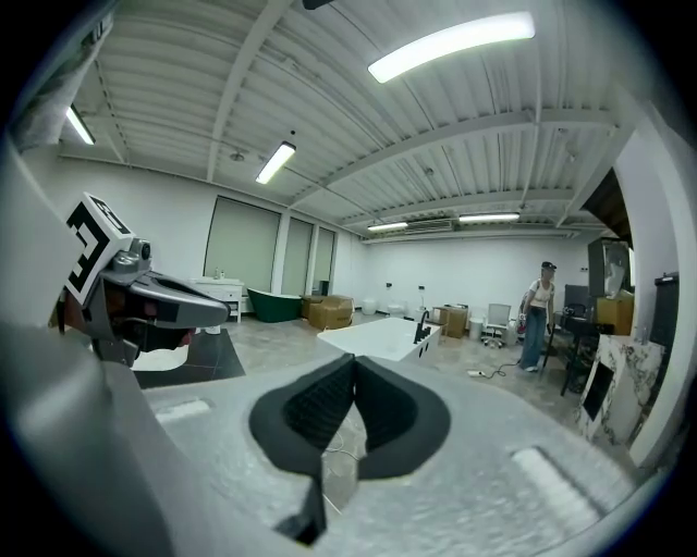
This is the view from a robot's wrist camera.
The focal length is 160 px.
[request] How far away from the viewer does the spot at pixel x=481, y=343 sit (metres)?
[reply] Approximately 2.964 m.
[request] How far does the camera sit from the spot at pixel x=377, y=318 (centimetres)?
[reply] Approximately 497.1 cm.
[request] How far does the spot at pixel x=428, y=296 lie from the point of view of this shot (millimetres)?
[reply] Approximately 4652 mm.
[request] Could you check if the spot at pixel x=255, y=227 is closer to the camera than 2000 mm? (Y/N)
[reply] N.
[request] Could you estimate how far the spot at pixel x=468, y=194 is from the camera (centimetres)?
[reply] Approximately 265.6 cm.
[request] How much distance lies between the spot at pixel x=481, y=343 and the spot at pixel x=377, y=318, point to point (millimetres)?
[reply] Approximately 2907 mm.
